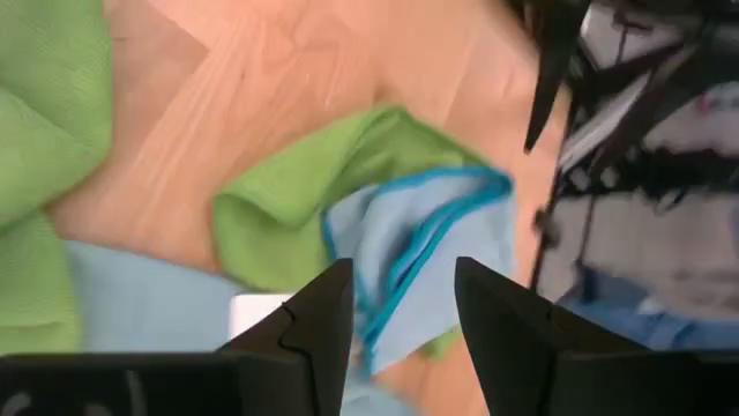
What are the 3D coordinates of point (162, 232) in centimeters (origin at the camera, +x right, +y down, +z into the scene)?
(-11.5, 1.2, 20.4)

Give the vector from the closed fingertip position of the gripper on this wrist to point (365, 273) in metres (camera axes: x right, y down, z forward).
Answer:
(-0.014, 0.019, 0.120)

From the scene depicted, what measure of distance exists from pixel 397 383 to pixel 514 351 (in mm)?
246

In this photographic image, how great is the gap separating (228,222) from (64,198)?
77 millimetres

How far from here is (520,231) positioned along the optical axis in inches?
16.08

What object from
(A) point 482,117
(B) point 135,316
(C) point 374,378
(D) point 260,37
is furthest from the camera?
(A) point 482,117

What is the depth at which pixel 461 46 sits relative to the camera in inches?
14.61

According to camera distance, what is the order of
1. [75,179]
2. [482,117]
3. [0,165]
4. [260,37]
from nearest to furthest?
1. [0,165]
2. [75,179]
3. [260,37]
4. [482,117]

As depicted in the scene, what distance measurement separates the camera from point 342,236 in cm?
25.0

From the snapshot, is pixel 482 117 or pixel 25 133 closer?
pixel 25 133

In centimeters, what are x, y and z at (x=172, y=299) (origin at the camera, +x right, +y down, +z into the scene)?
(-10.8, 4.8, 20.1)

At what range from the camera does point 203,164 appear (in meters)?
0.219

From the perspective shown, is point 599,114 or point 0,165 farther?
point 599,114

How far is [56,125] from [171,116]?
0.061m

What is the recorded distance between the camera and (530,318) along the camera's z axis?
69 mm

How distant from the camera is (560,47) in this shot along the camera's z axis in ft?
0.605

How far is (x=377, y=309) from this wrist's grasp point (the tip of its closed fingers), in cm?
12.7

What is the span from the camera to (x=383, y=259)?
238mm

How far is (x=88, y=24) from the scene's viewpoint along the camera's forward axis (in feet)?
0.556

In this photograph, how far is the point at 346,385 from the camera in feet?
0.816

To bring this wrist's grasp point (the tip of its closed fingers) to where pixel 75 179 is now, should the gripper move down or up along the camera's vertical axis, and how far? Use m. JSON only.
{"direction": "up", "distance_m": 0.033}

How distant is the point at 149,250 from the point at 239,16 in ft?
0.508

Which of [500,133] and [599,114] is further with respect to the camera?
[599,114]

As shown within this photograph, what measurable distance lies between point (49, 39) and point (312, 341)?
18.6 cm

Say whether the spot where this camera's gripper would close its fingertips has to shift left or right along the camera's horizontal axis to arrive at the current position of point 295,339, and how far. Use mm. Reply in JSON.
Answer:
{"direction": "left", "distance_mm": 23}

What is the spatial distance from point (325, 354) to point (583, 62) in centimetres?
54.8

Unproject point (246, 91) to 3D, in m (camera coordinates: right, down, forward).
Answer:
(-0.080, -0.076, 0.237)
